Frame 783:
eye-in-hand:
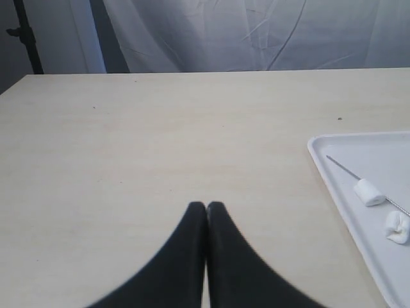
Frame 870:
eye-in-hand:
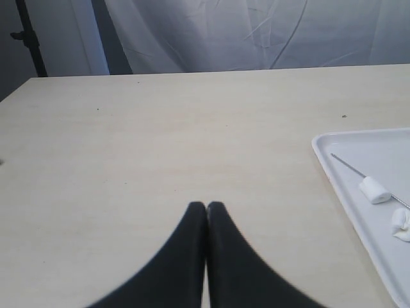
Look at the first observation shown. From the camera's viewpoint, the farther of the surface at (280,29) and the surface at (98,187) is the surface at (280,29).
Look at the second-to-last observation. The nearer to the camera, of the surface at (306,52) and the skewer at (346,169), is the skewer at (346,169).
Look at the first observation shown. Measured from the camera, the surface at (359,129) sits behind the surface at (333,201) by 11.3 cm.
